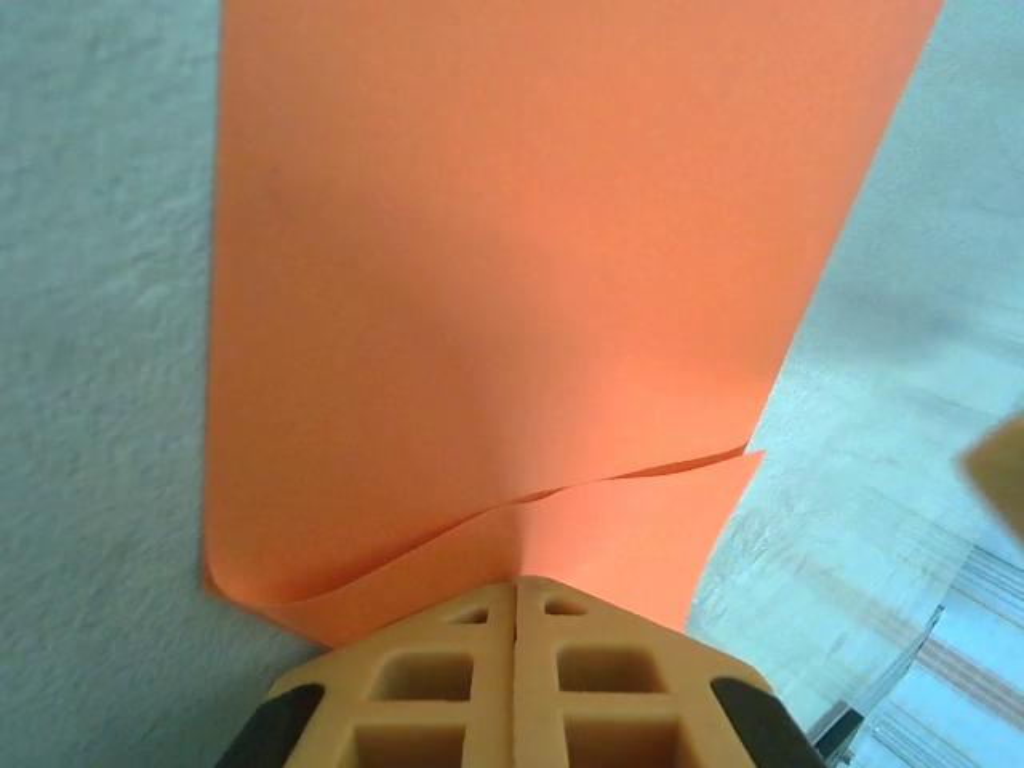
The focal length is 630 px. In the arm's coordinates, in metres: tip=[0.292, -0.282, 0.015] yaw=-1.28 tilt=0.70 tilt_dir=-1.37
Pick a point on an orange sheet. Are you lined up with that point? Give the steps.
Orange sheet: at (524, 236)
Where the gripper would land, going straight down: (506, 603)
Error right in the image ~ 0.001 m
Error up in the image ~ 0.056 m
Image right, in the arm's axes = (cos(yaw), sin(yaw)) = (cos(-1.28), sin(-1.28)) = (0.287, -0.958)
Image up, in the arm's axes = (-sin(yaw), cos(yaw)) = (0.958, 0.287)
Move = error right * image right + error up * image up = 0.001 * (0.287, -0.958) + 0.056 * (0.958, 0.287) = (0.054, 0.015) m
New position = tip + move = (0.292, -0.282) + (0.054, 0.015) = (0.346, -0.267) m
Distance to move = sqrt(0.054**2 + 0.015**2) = 0.056 m
Lined up (within 0.02 m)? 0.056 >= 0.02, so no
